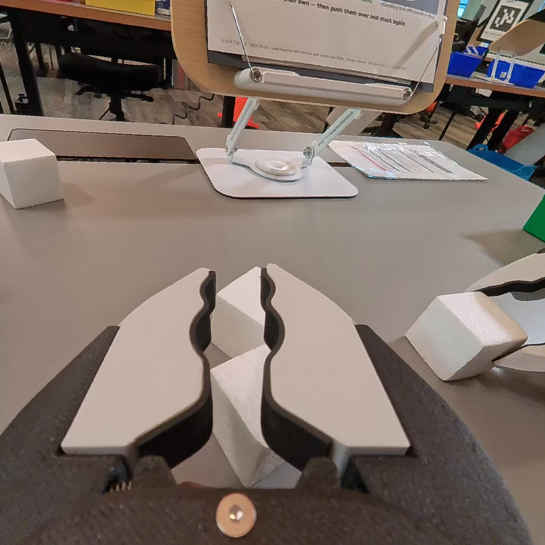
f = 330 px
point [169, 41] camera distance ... 164.7 centimeters.
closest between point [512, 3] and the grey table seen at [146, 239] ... The grey table seen at [146, 239].
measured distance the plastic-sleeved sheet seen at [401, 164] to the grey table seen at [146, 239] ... 54.3 centimeters.
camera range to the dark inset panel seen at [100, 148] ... 47.0 centimeters.
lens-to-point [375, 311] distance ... 31.4 centimeters.
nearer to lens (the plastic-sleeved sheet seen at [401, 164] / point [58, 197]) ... Point [58, 197].
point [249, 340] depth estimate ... 21.4 centimeters.
